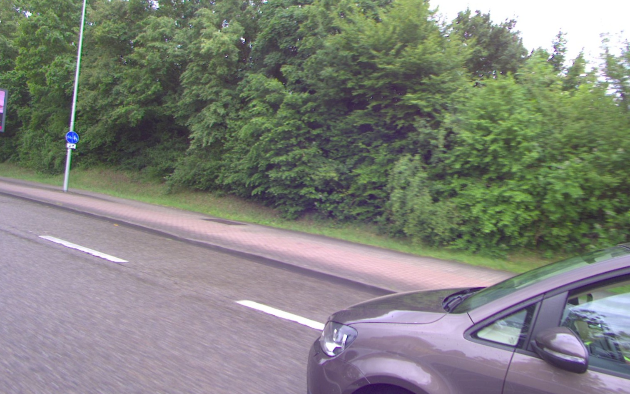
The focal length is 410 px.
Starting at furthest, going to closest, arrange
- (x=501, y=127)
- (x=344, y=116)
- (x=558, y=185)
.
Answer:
(x=344, y=116) > (x=501, y=127) > (x=558, y=185)

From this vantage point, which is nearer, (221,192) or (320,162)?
(320,162)

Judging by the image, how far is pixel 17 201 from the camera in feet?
55.5

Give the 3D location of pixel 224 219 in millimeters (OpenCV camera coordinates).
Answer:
(-3871, 927, 17971)

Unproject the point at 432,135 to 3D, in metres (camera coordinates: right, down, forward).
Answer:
(4.22, -2.11, 14.51)

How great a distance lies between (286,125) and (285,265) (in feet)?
31.1

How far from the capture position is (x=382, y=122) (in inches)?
626

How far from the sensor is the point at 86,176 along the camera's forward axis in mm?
30060

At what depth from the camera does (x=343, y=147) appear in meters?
17.7

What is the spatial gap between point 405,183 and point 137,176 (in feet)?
64.8

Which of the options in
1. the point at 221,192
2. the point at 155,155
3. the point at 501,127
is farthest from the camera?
the point at 155,155

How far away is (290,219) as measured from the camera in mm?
18426

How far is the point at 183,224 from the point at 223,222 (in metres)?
2.07

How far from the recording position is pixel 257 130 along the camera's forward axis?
733 inches

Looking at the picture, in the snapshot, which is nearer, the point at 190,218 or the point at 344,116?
the point at 190,218

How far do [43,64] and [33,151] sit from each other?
288 inches

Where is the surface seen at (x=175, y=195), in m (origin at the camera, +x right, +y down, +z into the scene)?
(-7.91, -0.06, 24.08)

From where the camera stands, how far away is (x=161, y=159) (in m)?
24.9

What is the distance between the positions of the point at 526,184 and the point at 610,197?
276cm

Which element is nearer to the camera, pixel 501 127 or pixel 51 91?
pixel 501 127

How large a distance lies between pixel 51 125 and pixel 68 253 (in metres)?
31.0

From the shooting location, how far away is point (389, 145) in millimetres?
16570

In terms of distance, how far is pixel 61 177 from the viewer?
31619 millimetres
